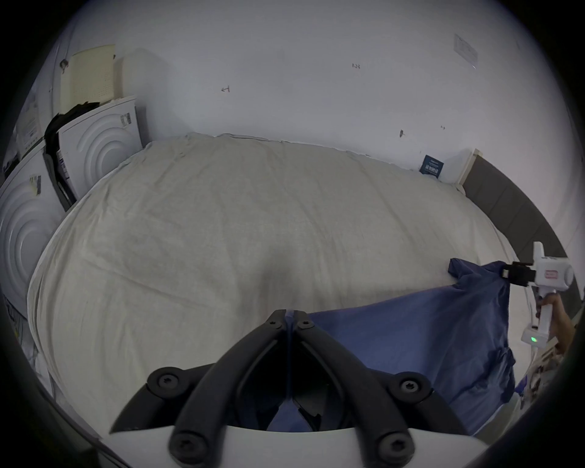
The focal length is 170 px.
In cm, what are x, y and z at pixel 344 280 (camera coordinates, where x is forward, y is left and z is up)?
(25.8, -8.1, -7.1)

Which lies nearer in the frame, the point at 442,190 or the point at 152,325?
the point at 152,325

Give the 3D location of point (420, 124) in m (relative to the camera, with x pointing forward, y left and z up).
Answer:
(0.674, -0.725, 0.629)

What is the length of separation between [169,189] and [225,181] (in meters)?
0.15

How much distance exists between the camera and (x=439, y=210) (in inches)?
19.41

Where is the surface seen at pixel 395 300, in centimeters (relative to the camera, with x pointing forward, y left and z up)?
(21.9, -15.4, -9.8)

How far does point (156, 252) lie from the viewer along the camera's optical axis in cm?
24.3

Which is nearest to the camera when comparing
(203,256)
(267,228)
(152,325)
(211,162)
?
(152,325)

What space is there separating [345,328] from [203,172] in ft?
1.67

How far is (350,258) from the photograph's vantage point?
29.0 cm

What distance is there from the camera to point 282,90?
672 mm

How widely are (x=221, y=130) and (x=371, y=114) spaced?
83.8cm

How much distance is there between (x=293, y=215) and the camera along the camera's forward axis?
1.141 feet

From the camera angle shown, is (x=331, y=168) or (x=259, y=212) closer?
(x=259, y=212)

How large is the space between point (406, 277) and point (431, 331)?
11.3 centimetres

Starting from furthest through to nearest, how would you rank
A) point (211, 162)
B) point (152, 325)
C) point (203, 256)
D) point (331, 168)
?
point (331, 168), point (211, 162), point (203, 256), point (152, 325)

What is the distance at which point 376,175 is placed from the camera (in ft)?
1.97

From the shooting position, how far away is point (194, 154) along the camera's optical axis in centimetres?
54.9

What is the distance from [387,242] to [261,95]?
0.89 meters

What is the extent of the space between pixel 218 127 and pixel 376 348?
113.3cm

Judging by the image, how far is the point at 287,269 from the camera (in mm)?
261

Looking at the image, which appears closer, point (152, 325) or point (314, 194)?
point (152, 325)

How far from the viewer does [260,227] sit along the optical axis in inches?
12.35
